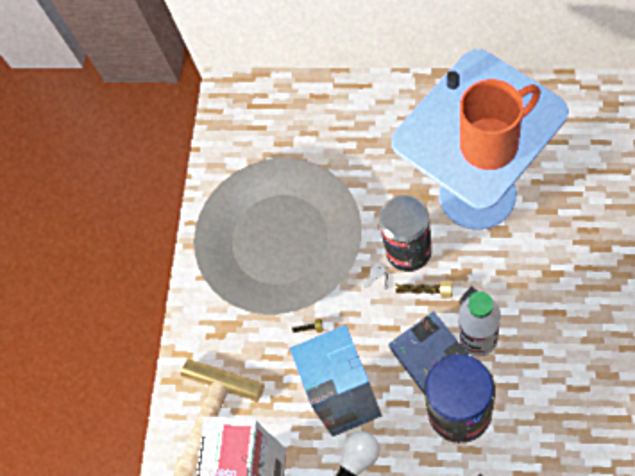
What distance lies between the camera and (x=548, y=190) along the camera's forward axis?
1.298 metres

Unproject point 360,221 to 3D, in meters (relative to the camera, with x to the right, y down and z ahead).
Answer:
(0.061, -0.024, 1.297)

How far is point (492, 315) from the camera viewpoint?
3.650 feet

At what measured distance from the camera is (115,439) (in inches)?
85.78

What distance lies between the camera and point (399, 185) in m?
1.335

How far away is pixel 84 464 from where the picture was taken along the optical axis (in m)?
2.167

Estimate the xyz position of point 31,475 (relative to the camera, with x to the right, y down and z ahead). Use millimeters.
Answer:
(-654, 544, 2176)

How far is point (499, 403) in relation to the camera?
1.193m

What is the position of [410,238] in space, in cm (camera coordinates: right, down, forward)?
(12.0, 0.1, 117.2)

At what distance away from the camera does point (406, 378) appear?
1224mm

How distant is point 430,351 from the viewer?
120.6cm

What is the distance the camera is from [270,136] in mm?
1397
